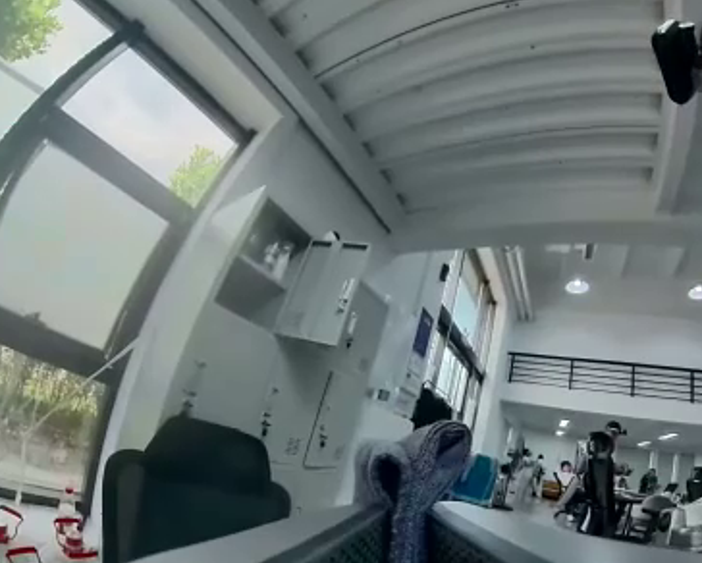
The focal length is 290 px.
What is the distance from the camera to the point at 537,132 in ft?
5.012

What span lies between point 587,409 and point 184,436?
293.09 inches

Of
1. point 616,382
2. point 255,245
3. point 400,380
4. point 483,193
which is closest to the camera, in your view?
point 255,245

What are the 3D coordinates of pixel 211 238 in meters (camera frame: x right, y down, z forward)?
(-0.554, -0.187, 1.178)

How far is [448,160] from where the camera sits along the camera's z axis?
6.541 feet

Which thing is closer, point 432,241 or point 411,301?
point 432,241

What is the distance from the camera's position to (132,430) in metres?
0.845

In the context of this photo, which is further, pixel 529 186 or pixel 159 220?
pixel 529 186

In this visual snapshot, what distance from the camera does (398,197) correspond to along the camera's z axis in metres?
2.464

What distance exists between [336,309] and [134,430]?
0.833 metres

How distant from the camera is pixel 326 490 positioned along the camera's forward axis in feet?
3.810

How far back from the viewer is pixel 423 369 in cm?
291.1

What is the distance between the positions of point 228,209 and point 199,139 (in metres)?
0.792

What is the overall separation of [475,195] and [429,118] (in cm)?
68.2

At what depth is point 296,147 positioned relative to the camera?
71.81 inches

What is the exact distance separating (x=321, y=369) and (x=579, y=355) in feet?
22.689

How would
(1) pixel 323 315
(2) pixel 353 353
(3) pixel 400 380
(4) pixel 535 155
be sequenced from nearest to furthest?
1. (1) pixel 323 315
2. (2) pixel 353 353
3. (4) pixel 535 155
4. (3) pixel 400 380

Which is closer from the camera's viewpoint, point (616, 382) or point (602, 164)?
point (602, 164)

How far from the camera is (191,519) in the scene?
1.996ft

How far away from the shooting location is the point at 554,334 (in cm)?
602.5

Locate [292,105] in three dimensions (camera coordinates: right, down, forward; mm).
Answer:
(-369, -1071, 1758)

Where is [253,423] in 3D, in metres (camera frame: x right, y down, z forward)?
(-0.360, 0.480, 0.946)

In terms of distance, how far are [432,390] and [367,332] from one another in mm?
2019
